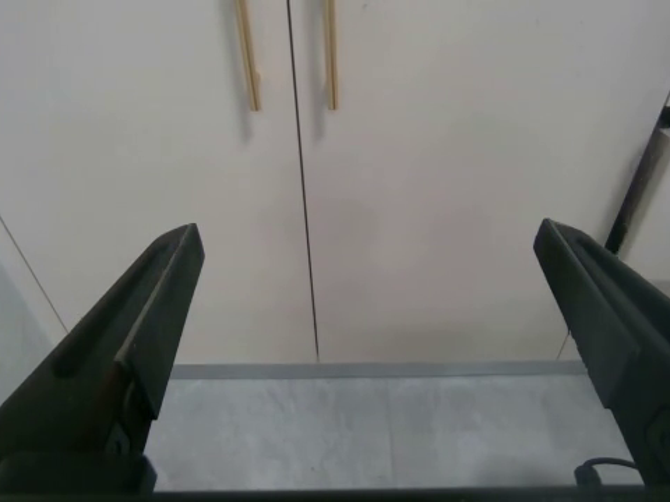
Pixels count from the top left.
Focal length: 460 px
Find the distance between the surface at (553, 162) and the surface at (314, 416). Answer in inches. 21.5 inches.
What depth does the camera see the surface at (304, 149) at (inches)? 19.8 inches.
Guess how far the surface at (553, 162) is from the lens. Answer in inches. 20.3 inches.
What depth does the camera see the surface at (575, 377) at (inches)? 32.3 inches.
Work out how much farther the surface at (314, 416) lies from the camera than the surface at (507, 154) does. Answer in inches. 10.5 inches.
